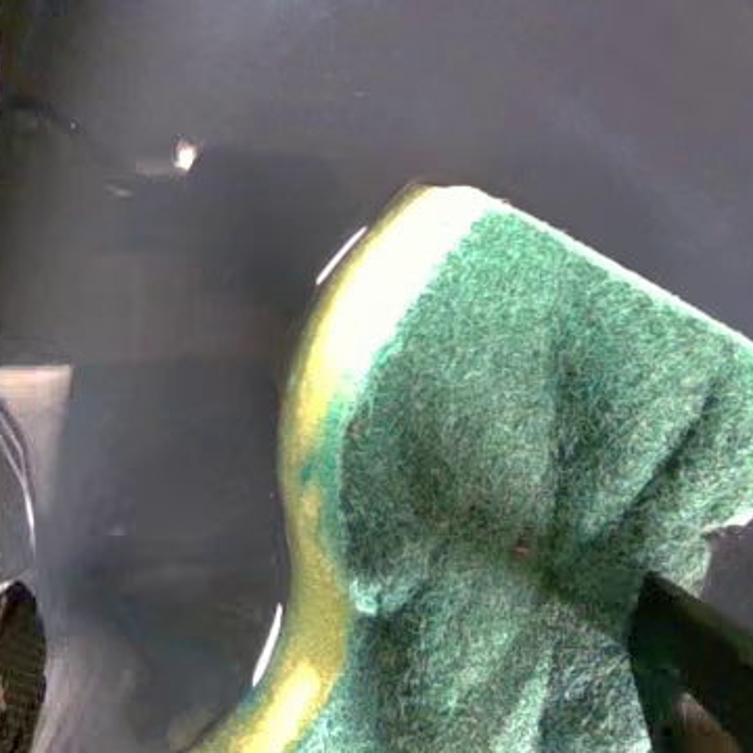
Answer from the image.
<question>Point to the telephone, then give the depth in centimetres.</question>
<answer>Not in frame</answer>
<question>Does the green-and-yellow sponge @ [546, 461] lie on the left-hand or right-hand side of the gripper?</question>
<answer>Right</answer>
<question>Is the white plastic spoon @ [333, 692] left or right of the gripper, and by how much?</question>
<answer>No white plastic spoon in this image</answer>
